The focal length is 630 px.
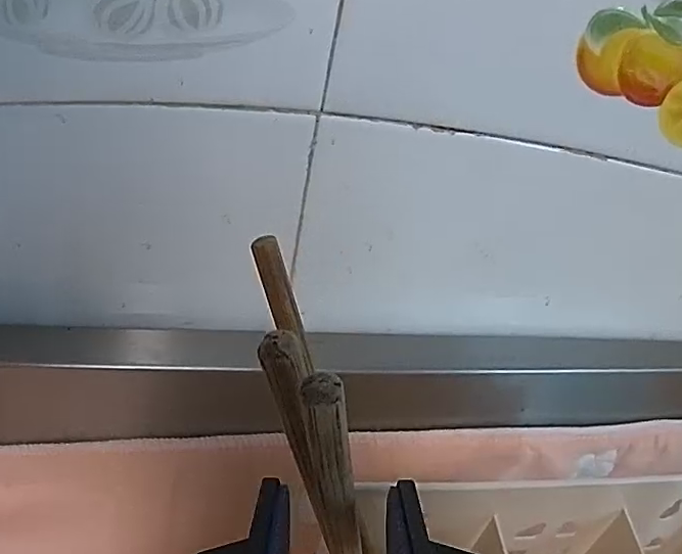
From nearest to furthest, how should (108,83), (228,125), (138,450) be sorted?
(108,83) < (228,125) < (138,450)

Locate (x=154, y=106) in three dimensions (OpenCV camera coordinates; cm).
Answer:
(-6.9, -6.5, 22.4)

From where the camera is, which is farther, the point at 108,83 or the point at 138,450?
the point at 138,450

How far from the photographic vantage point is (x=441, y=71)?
23.5 cm

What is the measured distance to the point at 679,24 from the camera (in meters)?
0.232

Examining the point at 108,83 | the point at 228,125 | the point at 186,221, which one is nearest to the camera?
the point at 108,83

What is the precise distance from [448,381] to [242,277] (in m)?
0.112

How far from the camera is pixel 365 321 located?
305 millimetres

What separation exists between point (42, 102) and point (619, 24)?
0.230m

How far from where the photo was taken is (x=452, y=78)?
237 millimetres

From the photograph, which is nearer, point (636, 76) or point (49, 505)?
point (636, 76)

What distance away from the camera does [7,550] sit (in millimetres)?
265

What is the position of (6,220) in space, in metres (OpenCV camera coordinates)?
(-0.140, -0.027, 0.238)

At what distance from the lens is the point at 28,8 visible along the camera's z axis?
7.47 inches

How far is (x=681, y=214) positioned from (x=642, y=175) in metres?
0.041

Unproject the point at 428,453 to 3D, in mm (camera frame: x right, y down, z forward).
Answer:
(46, 91, 317)

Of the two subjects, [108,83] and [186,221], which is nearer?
[108,83]

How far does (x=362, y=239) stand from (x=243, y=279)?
5.5cm

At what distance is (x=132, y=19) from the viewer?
202 mm

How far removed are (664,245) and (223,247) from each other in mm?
228

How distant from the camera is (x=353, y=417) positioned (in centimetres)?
30.5

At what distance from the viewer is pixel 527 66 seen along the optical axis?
0.238 meters

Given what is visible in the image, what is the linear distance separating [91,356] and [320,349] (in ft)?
0.348
